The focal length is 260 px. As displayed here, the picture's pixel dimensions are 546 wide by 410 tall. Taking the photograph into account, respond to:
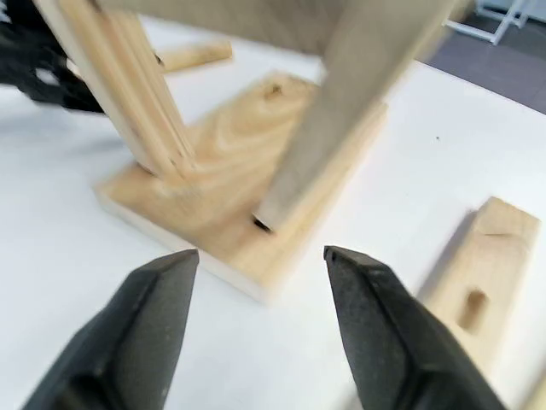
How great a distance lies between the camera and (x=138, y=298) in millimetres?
64

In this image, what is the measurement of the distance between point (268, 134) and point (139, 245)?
14.5 centimetres

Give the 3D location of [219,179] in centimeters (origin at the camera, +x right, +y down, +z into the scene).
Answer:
(-4.0, -3.6, 20.6)

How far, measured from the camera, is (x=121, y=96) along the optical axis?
0.157 metres

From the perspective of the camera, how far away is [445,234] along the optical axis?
0.196 meters

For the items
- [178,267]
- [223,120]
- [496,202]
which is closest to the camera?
[178,267]

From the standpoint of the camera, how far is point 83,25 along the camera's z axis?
127mm

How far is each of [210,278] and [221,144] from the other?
0.123 metres

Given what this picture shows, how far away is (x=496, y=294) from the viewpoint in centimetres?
14.2

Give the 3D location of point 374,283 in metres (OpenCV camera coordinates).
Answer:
(0.027, 0.015, 0.067)

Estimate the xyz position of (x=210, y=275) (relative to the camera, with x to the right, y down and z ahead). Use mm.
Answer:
(-39, 33, 170)

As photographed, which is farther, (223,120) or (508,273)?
(223,120)

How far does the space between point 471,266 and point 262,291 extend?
0.124 metres

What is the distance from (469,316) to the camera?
0.453 ft

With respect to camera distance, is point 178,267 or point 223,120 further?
point 223,120

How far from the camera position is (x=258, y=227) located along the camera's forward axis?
17.9cm

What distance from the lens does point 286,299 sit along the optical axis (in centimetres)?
16.1

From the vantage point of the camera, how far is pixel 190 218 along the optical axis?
183 millimetres

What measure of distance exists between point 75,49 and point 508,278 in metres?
0.272

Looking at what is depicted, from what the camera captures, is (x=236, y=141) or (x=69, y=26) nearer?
(x=69, y=26)

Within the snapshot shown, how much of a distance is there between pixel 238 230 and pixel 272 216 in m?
0.029

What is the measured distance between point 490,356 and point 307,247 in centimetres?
11.2

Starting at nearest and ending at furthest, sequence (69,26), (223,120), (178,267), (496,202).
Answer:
(178,267) < (69,26) < (496,202) < (223,120)
